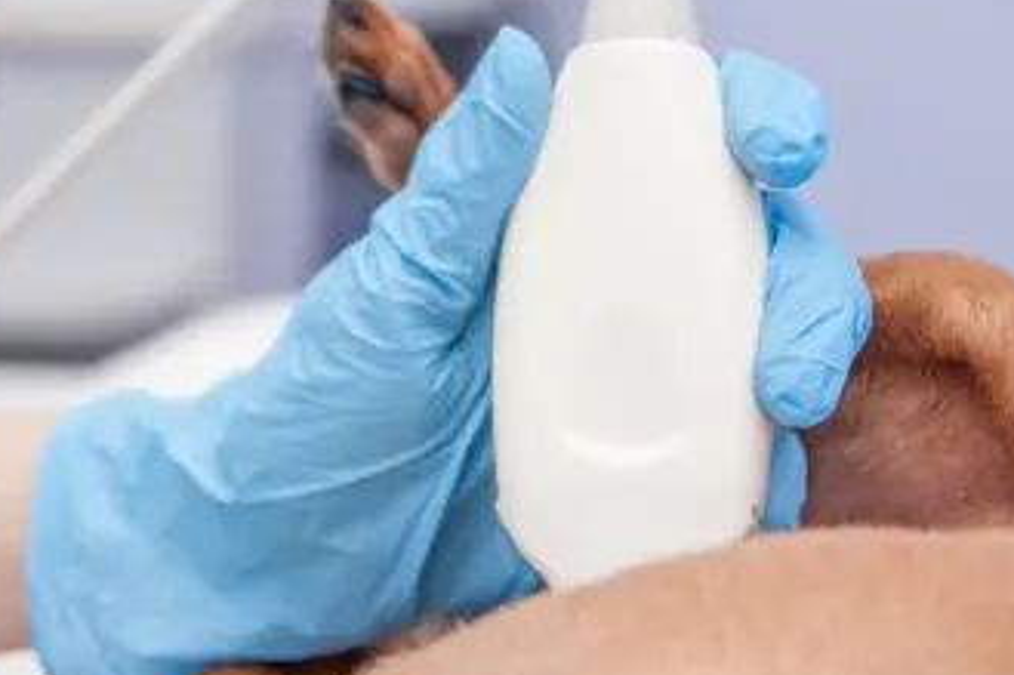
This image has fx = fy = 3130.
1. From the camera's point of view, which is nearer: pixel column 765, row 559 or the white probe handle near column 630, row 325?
Pixel column 765, row 559
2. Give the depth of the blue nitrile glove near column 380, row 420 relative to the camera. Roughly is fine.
Roughly 63 cm
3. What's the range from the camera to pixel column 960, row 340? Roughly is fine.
Roughly 62 cm
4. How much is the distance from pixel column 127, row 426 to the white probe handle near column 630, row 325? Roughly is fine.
Roughly 14 cm
